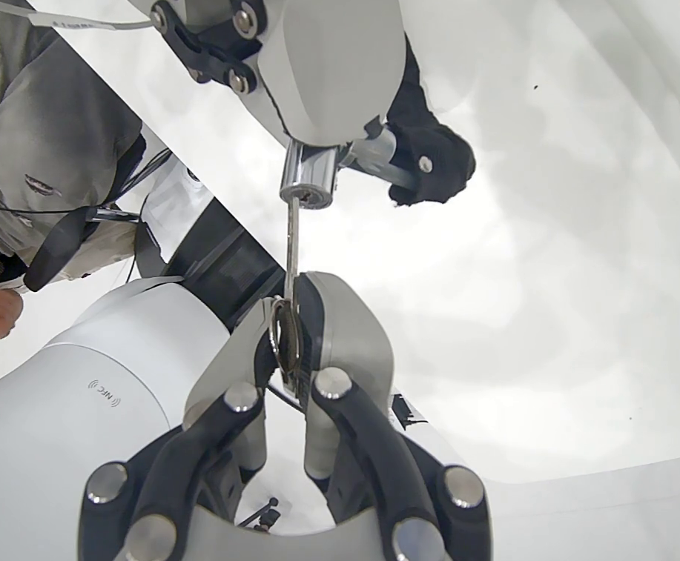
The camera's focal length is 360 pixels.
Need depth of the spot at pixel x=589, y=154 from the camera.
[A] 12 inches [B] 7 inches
A
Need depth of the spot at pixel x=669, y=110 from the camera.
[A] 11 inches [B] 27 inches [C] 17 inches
A
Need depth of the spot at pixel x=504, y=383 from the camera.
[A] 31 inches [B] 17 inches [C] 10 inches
B
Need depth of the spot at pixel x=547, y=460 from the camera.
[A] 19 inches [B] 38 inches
A
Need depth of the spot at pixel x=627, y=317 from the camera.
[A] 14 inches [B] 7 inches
A
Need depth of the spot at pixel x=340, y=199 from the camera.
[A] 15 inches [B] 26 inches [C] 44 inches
A
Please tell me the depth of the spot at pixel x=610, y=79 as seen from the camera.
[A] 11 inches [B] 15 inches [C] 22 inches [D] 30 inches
A
